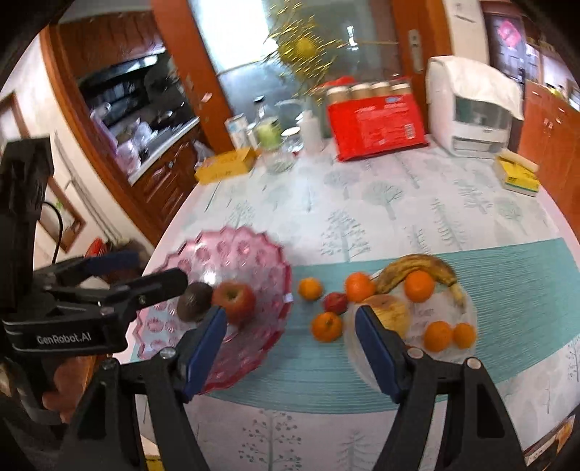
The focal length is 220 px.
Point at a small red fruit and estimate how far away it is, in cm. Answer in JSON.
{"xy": [335, 302], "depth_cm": 29.0}
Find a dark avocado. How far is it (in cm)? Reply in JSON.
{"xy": [193, 300], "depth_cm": 31.4}
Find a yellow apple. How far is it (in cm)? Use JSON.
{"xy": [392, 311], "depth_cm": 22.5}
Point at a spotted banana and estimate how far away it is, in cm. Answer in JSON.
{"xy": [415, 265], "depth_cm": 28.5}
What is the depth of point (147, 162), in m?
1.189
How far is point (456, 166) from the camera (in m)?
0.444
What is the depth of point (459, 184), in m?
0.402
